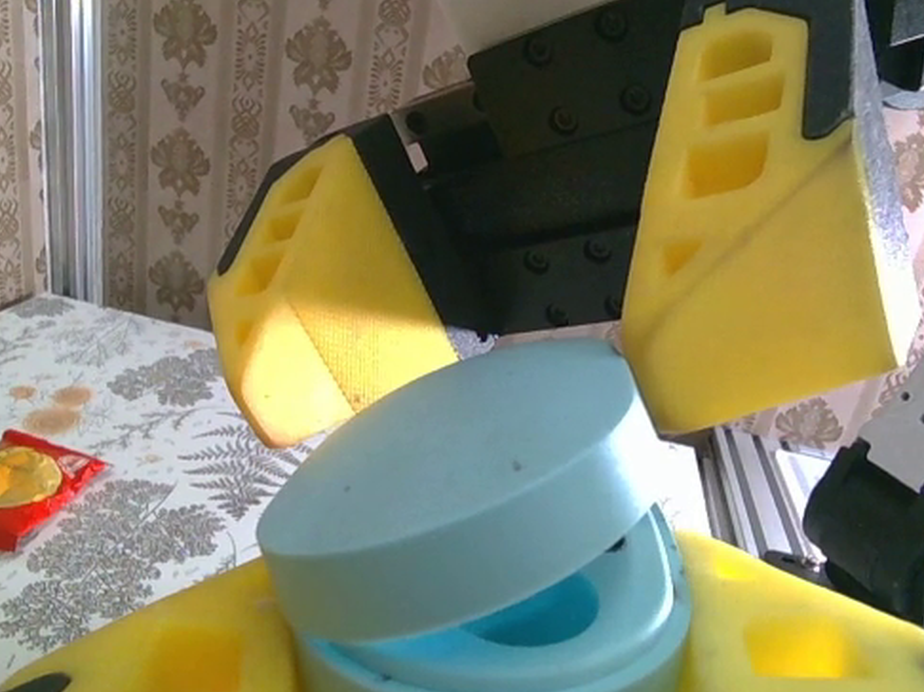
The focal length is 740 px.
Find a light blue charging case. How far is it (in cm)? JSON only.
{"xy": [470, 550], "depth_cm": 5.6}
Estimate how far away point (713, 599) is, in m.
0.071
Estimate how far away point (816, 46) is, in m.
0.096
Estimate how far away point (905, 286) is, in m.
0.098
